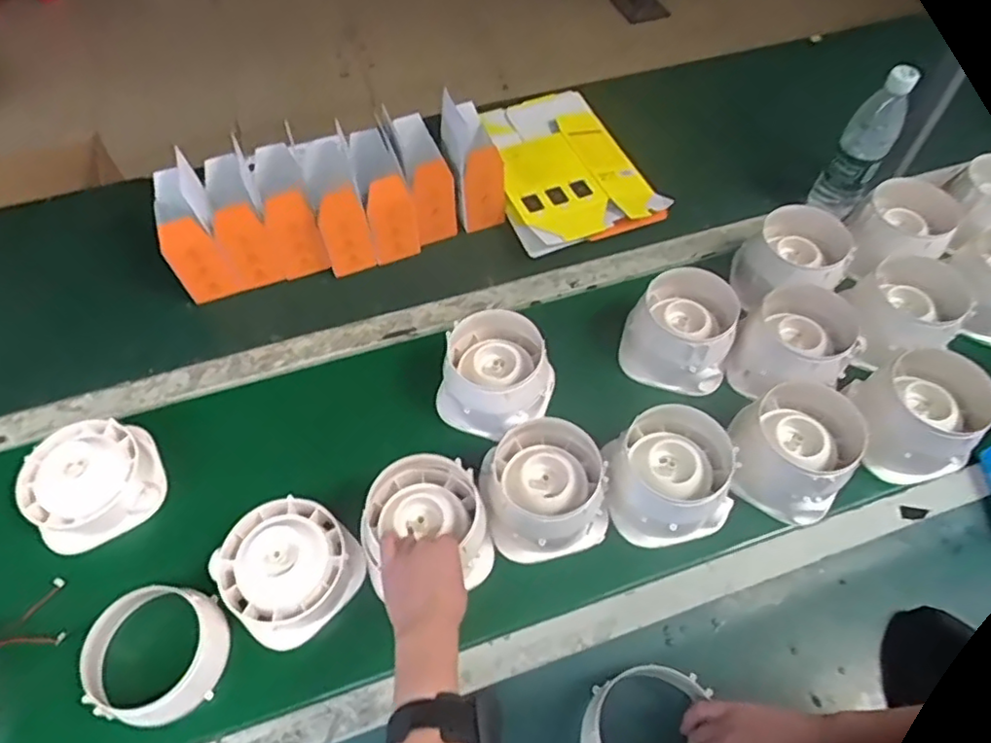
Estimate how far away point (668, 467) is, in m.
0.655
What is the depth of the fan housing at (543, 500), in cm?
69.9
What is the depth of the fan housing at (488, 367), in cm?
78.0
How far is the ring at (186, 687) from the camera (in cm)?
62.6
